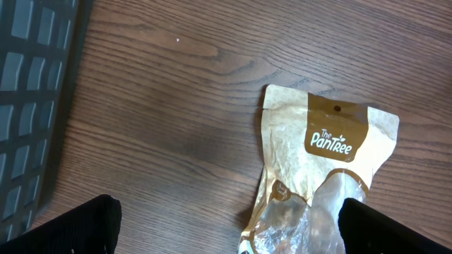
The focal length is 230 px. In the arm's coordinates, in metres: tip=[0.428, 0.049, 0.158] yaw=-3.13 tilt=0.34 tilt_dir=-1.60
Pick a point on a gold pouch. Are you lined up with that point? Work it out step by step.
Gold pouch: at (330, 137)
Going straight down, the gripper lands at: (224, 140)
Error right in the image: about 0.105 m
Error up in the image: about 0.009 m
Image right, in the arm's axes = (cos(yaw), sin(yaw)) = (cos(-3.13), sin(-3.13)) = (-1.000, -0.012)
Image up, in the arm's axes = (-sin(yaw), cos(yaw)) = (0.012, -1.000)
Move = error right * image right + error up * image up = 0.105 * (-1.000, -0.012) + 0.009 * (0.012, -1.000) = (-0.105, -0.010) m
Goal = tip + move = (0.428, 0.049) + (-0.105, -0.010) = (0.323, 0.039) m
Distance to move = sqrt((-0.105)^2 + (-0.010)^2) = 0.105 m
Lined up (within 0.02 m)? 0.105 >= 0.02, so no
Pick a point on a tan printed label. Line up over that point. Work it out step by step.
Tan printed label: at (337, 124)
Going straight down, the gripper lands at: (224, 140)
Error right in the image: about 0.113 m
Error up in the image: about 0.022 m
Image right, in the arm's axes = (cos(yaw), sin(yaw)) = (cos(-3.13), sin(-3.13)) = (-1.000, -0.012)
Image up, in the arm's axes = (-sin(yaw), cos(yaw)) = (0.012, -1.000)
Move = error right * image right + error up * image up = 0.113 * (-1.000, -0.012) + 0.022 * (0.012, -1.000) = (-0.113, -0.023) m
Goal = tip + move = (0.428, 0.049) + (-0.113, -0.023) = (0.315, 0.026) m
Distance to move = sqrt((-0.113)^2 + (-0.023)^2) = 0.115 m
Lined up to begin with (within 0.02 m)? 0.115 >= 0.02, so no
